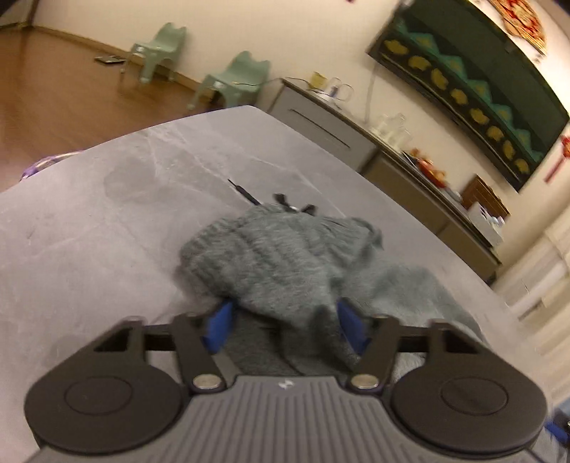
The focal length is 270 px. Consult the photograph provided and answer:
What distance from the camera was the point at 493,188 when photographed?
1565mm

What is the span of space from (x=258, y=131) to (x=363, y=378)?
0.515 metres

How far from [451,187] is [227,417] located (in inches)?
83.08

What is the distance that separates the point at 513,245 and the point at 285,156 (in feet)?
7.590

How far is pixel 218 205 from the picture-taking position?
0.952 feet

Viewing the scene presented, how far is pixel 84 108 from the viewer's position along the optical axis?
1.003 m

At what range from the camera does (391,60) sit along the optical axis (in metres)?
1.338

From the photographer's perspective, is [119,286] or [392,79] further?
[392,79]

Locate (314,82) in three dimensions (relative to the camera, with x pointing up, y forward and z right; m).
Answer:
(1.094, 1.596, 0.195)

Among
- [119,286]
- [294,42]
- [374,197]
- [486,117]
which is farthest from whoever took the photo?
[294,42]

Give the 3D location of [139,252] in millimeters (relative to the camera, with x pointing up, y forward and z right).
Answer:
(-8, 198, -121)

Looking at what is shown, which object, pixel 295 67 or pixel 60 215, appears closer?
pixel 60 215

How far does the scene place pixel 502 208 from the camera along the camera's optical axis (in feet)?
5.125

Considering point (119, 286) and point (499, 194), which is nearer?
point (119, 286)

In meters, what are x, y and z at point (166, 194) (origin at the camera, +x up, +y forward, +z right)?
(0.050, 0.259, -0.125)

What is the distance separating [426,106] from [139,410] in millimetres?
2013

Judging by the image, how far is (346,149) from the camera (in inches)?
58.20

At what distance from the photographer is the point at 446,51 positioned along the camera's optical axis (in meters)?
1.153

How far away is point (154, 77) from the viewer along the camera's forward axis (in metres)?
1.716

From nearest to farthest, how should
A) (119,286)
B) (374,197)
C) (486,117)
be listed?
1. (119,286)
2. (374,197)
3. (486,117)

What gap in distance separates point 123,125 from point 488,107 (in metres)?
2.194

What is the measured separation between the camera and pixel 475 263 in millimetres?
1474

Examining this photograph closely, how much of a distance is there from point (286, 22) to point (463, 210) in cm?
183.4
